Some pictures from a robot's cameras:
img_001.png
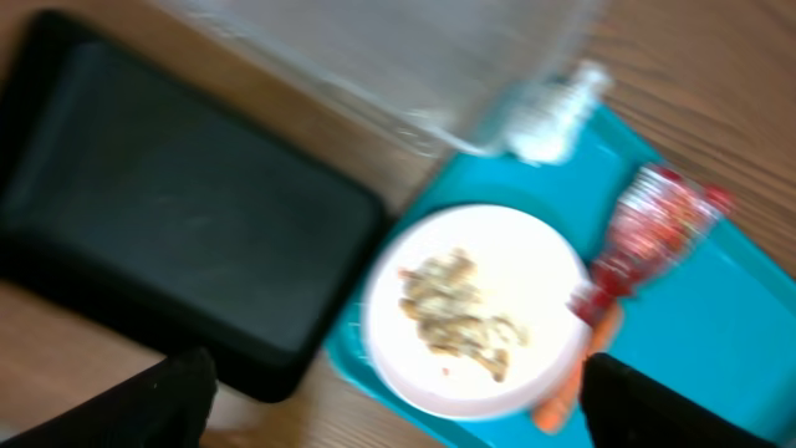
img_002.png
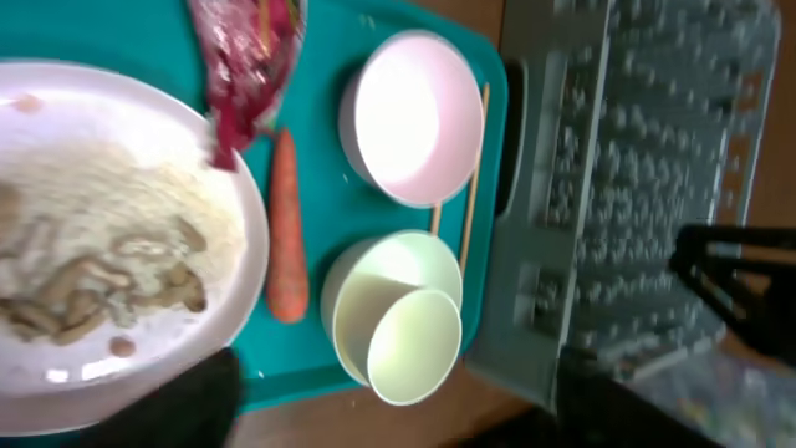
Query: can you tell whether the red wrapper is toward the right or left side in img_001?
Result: Right
